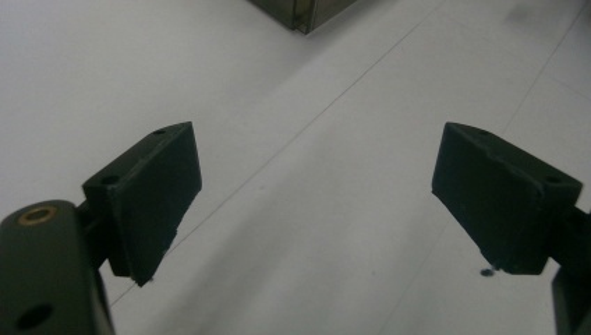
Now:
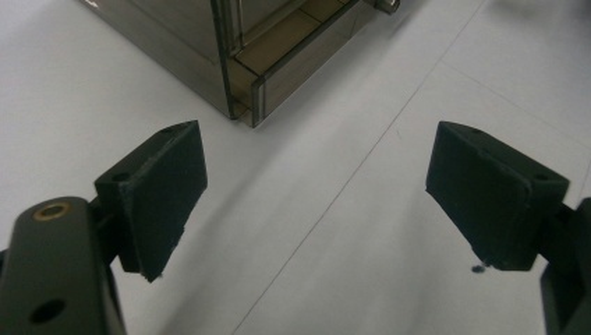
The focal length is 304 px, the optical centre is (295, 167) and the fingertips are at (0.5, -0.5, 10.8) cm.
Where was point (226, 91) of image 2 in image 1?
[293, 10]
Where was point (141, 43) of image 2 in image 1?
out of view
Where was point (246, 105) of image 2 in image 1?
[302, 21]
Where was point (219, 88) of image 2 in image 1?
[285, 9]
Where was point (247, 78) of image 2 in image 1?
[307, 3]
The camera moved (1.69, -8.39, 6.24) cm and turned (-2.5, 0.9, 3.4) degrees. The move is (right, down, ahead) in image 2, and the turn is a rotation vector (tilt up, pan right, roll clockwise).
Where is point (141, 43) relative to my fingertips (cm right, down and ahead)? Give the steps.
Match in image 1: out of view, so can't triangulate
Estimated depth: about 14.8 cm
Right of the camera = (x - centre x) * depth / focal length = (141 - 295) * 14.8 / 304 = -7.5 cm
Down from the camera = (y - centre y) * depth / focal length = (43 - 167) * 14.8 / 304 = -6.0 cm
From the fingertips = (right, down, depth) - fingertips = (-7.5, -6.0, 14.8) - (0.5, -0.5, 10.8) = (-8.0, -5.5, 4.0) cm
If I closed now, would that point be between the fingertips? no
